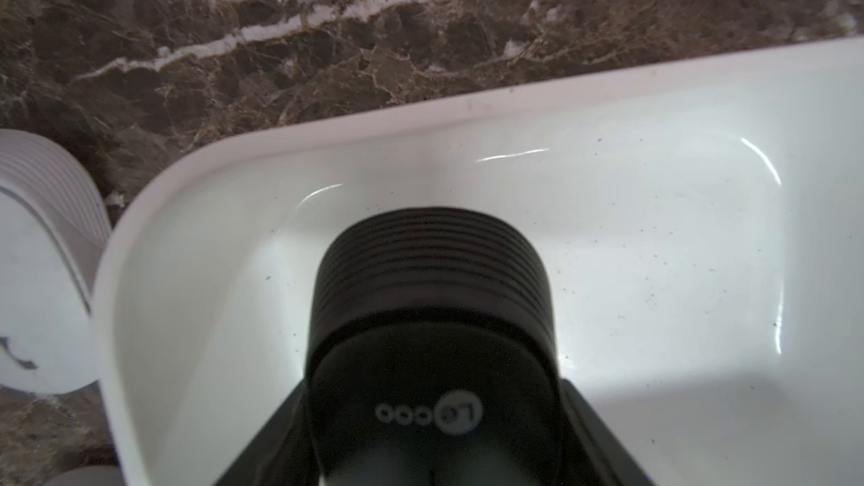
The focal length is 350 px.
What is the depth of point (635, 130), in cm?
14.2
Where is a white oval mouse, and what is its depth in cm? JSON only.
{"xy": [25, 217], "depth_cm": 11.8}
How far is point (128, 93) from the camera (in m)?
0.138
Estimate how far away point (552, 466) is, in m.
0.072
